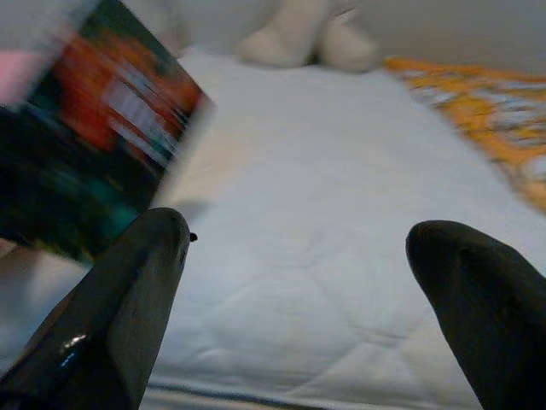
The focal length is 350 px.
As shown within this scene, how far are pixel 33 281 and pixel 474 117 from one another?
907 mm

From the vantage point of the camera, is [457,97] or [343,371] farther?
[457,97]

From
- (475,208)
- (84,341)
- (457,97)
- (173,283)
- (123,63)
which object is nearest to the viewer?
(84,341)

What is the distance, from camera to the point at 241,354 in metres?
0.32

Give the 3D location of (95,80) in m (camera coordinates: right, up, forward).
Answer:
(-0.147, 0.101, 0.287)

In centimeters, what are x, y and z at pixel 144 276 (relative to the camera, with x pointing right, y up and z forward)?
(-2.6, -1.5, 7.0)

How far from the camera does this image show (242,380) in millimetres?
319

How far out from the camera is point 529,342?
0.06 meters

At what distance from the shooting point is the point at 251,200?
18.68 inches

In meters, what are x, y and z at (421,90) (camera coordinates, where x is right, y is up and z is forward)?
(0.439, 0.333, 1.023)

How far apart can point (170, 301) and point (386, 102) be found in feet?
3.05

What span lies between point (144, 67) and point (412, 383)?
0.38 metres

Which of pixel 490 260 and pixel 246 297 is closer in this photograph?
pixel 490 260

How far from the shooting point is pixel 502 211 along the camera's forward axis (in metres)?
0.51

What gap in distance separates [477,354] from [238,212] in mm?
386

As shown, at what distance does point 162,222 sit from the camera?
0.09 meters

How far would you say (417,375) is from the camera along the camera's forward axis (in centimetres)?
32.0

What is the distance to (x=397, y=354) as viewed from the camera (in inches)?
12.87

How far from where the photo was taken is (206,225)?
420 millimetres

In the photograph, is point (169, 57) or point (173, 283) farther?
point (169, 57)

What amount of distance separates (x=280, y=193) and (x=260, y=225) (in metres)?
0.08

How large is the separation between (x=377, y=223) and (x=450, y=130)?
0.47 meters

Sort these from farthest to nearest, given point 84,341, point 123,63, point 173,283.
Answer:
point 123,63
point 173,283
point 84,341
